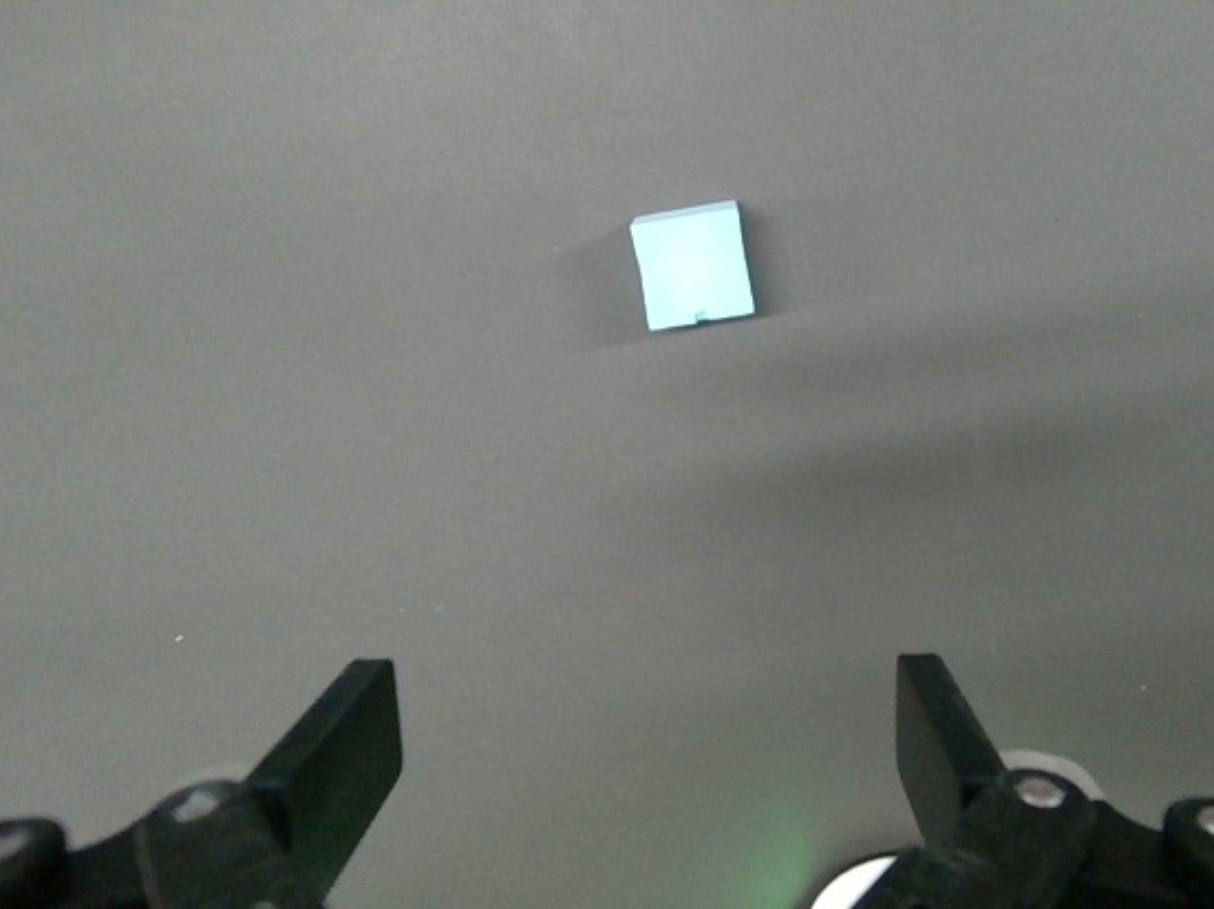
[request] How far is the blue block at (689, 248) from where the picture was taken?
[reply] 46.8 cm
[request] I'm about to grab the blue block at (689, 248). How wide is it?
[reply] 5.8 cm
